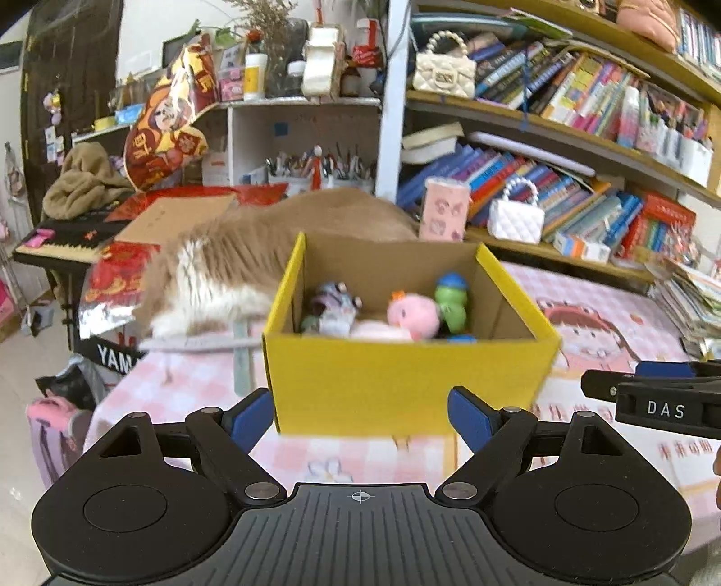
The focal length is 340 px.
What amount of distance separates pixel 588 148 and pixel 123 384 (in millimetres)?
1012

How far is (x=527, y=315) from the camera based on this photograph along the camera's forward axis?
301 mm

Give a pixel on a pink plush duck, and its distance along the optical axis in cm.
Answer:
[412,313], 37.8 cm

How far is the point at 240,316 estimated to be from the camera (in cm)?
42.4

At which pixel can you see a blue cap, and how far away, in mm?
(453,281), 419 mm

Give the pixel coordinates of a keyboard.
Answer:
[63,235]

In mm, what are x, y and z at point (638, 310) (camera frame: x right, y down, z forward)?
(620, 0, 568)

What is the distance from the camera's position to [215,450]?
72 millimetres

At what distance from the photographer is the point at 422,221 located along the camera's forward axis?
0.603 m

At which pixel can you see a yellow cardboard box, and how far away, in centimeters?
[406, 379], 25.5 centimeters

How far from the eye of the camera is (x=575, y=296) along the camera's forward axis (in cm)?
58.6

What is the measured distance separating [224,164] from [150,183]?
222mm

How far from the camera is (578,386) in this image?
14.45 inches

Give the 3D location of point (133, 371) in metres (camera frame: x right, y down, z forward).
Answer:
(-0.278, 0.074, 0.334)

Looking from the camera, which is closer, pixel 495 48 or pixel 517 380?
pixel 517 380

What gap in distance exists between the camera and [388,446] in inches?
11.51

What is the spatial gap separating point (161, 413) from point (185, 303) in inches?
6.18

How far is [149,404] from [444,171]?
2.376 feet

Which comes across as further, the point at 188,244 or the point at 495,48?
the point at 495,48

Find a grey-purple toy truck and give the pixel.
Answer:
(336, 300)

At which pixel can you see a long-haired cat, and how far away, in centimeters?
(253, 257), 44.7 centimeters

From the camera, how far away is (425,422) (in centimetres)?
28.8

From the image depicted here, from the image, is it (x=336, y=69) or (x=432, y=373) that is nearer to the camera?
(x=432, y=373)
